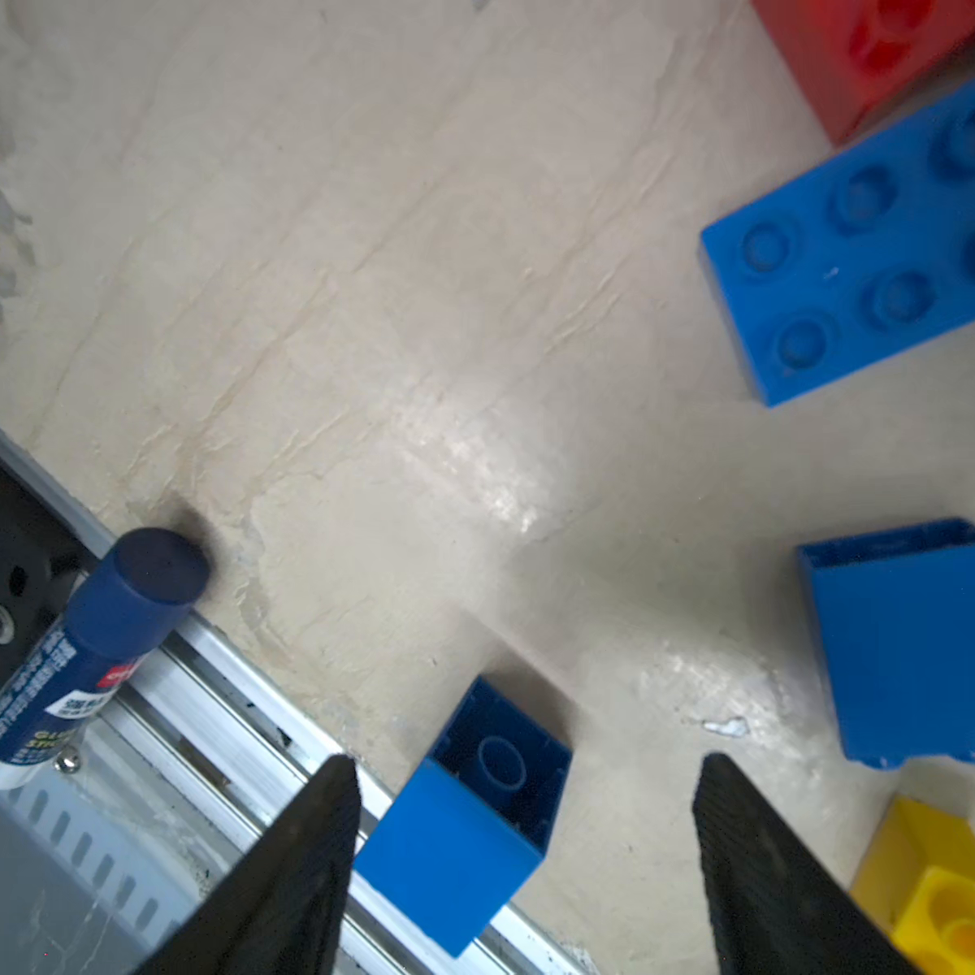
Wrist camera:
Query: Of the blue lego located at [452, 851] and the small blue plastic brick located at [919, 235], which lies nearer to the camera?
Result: The small blue plastic brick, by the look of it.
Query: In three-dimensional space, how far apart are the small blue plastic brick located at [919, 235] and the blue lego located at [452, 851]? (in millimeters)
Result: Around 139 mm.
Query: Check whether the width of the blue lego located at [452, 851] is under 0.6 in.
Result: no
